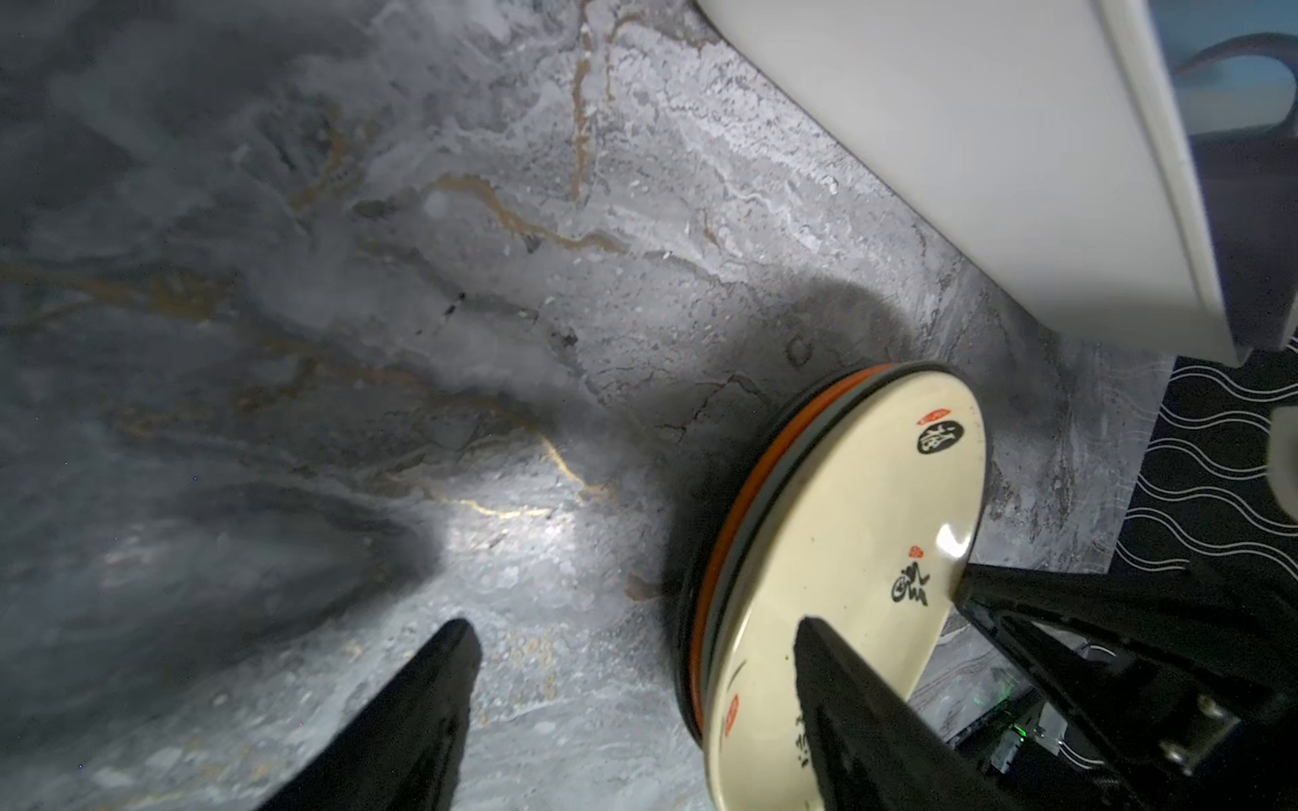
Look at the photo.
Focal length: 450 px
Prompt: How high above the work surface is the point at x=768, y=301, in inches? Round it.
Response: 0 inches

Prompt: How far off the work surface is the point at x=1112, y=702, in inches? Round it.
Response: 3 inches

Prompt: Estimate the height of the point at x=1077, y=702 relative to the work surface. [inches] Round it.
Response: 3 inches

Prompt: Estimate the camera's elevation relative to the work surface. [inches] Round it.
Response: 4 inches

